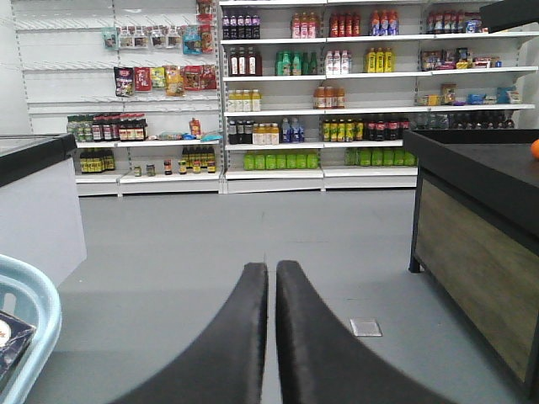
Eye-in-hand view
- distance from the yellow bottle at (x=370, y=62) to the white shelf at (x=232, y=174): 156.7 centimetres.
